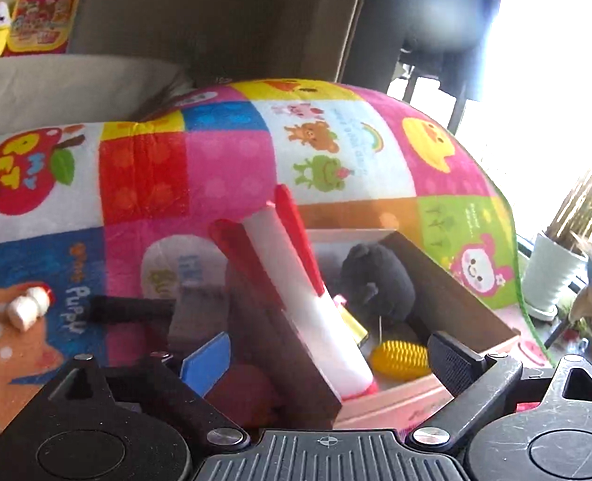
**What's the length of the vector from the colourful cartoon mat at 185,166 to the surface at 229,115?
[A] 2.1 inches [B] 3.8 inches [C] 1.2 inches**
B

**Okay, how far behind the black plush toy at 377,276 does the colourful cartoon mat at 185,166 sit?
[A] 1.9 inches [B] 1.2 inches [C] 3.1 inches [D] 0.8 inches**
A

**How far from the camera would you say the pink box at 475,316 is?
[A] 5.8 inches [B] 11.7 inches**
B

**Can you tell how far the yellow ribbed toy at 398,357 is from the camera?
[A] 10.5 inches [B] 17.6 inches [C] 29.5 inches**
A

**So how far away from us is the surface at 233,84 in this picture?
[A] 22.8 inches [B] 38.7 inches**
A

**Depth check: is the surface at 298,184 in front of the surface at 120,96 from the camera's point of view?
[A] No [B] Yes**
B

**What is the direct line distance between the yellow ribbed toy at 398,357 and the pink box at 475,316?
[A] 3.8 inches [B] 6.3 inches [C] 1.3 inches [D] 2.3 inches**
A

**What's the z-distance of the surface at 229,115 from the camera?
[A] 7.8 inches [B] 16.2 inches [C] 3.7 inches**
B

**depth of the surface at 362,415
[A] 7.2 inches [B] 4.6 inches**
A

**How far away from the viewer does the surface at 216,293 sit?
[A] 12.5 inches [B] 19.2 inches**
A

